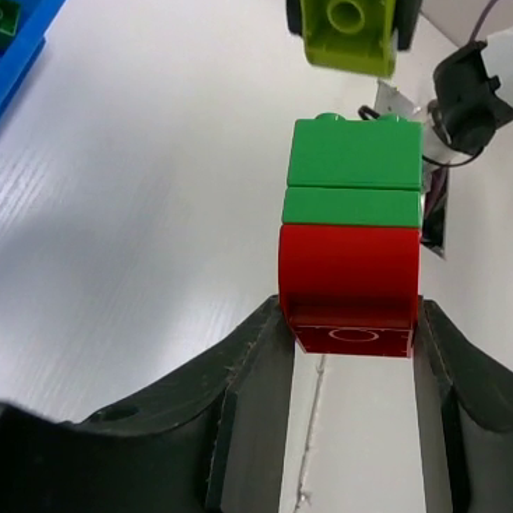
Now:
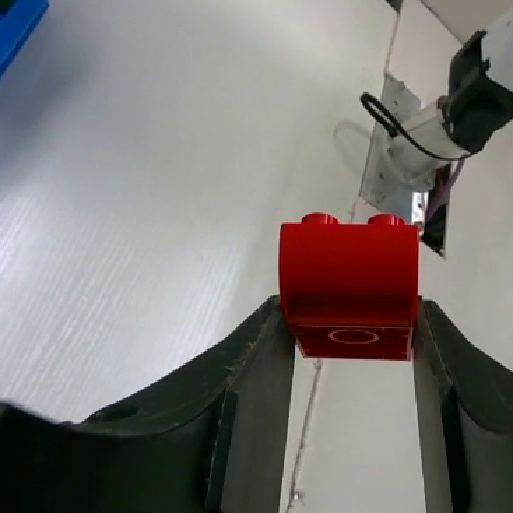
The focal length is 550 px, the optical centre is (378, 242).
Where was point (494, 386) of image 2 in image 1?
on the gripper
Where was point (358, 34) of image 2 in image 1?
hidden
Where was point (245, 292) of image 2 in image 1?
[246, 303]
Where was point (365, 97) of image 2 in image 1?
[363, 109]
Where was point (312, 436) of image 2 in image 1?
[317, 438]
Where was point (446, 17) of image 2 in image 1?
[438, 20]
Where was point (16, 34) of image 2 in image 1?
[12, 75]
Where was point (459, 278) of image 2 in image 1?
[460, 277]
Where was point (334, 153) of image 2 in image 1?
hidden
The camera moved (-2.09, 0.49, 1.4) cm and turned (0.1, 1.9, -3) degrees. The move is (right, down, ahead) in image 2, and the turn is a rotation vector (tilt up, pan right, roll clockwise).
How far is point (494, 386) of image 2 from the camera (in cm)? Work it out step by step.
Match in image 1: it moves with the camera, so can't triangulate
Depth by eye ≈ 8.5 cm
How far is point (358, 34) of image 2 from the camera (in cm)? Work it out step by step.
Match in image 1: hidden, so can't triangulate
Depth by eye ≈ 66.7 cm
